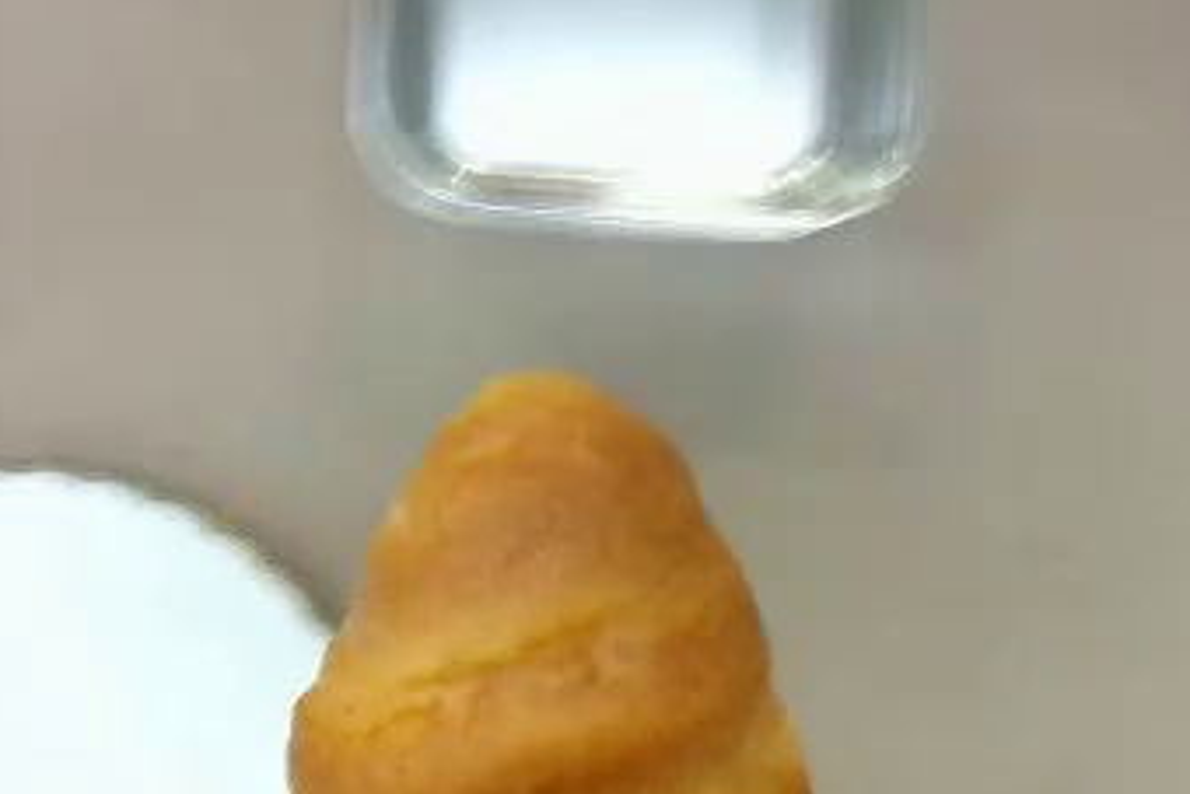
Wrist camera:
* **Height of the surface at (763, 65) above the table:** 0.0 centimeters.
